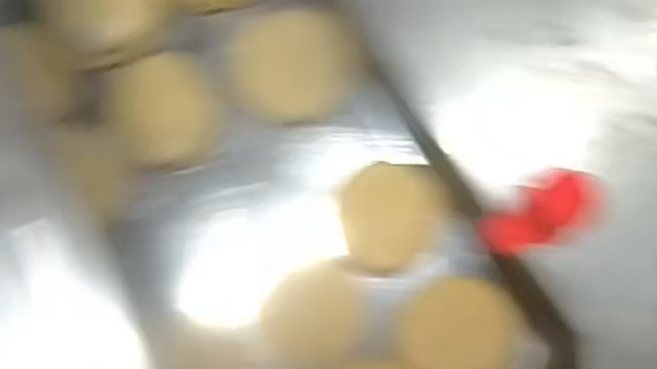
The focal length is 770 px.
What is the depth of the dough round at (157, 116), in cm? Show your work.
Opposite edges: (164, 50), (164, 168)
Physical span: about 6.6 cm
Span in pixels = 168 - 50 = 118 px
Depth = focal length * physical span / span in pixels = 770 * 6.6 / 118 = 43.1 cm
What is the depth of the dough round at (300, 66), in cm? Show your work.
Opposite edges: (226, 66), (358, 66)
Physical span: about 7.5 cm
Span in pixels = 358 - 226 = 132 px
Depth = focal length * physical span / span in pixels = 770 * 7.5 / 132 = 43.8 cm
